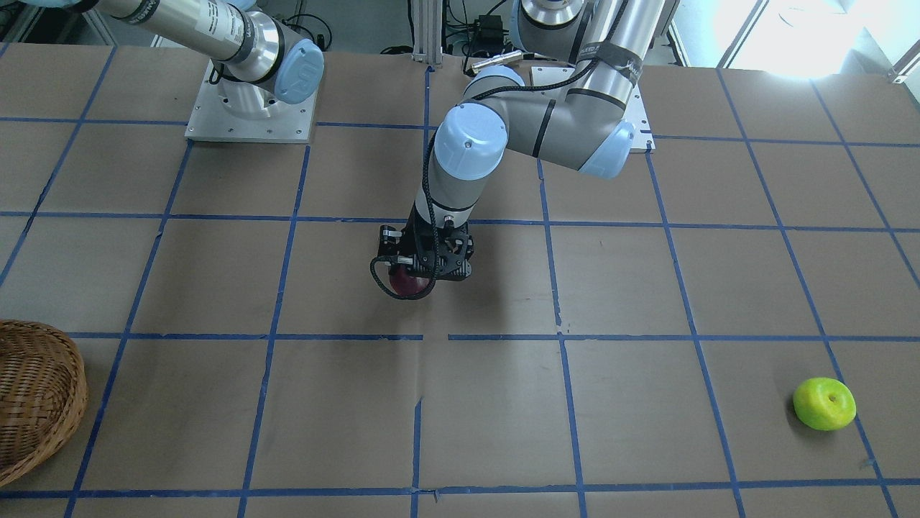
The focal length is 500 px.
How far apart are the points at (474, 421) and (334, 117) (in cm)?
71.0
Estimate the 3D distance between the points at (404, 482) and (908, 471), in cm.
77.9
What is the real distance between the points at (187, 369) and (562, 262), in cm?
66.7
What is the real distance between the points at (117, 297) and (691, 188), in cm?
110.7
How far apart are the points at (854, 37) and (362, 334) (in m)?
2.985
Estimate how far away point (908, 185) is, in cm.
108.2
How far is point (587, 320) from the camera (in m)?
0.882
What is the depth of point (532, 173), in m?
1.041
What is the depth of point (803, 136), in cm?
114.3
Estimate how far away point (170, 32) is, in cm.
69.5
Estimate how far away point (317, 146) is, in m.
1.047
